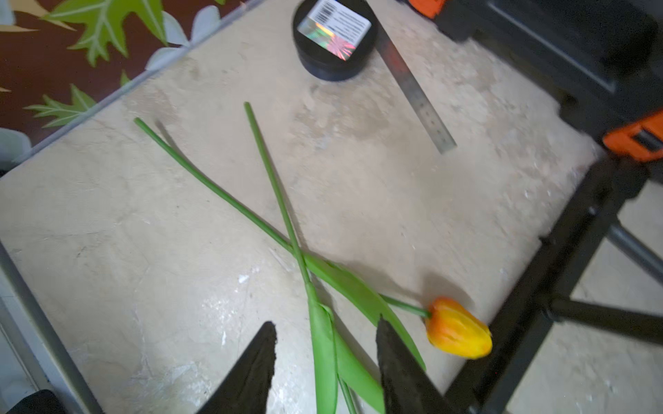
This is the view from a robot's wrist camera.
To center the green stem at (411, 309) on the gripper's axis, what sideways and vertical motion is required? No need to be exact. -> 7 cm right, 7 cm down
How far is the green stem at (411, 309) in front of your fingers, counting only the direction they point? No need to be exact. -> 7 cm
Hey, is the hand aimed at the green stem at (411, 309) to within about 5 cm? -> No
